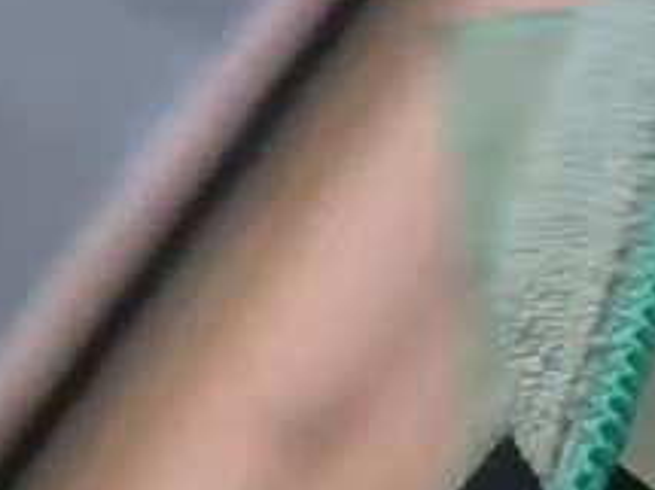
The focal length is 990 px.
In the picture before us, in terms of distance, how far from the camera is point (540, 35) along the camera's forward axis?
42.0 cm

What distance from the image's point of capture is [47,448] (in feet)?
1.284

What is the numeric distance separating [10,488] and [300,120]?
0.186 meters

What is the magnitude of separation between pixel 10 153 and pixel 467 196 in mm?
1226

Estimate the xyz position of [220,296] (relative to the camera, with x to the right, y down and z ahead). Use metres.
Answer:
(-0.041, 0.022, 0.407)

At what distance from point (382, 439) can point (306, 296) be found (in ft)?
0.219

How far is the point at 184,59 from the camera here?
4.964 feet

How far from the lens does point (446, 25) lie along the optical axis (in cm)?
43.3

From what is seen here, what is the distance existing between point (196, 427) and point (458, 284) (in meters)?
0.116

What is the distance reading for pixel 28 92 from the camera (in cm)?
154.8

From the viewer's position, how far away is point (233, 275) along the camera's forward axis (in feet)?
1.342

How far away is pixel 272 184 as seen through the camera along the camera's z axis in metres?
0.421

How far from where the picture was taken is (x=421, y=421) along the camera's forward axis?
1.206 feet

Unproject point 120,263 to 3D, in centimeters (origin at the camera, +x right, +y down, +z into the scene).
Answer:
(-8.1, 0.8, 41.2)

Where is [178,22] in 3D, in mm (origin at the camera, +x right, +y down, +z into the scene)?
(-213, -327, 1542)

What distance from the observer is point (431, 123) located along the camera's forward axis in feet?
1.364
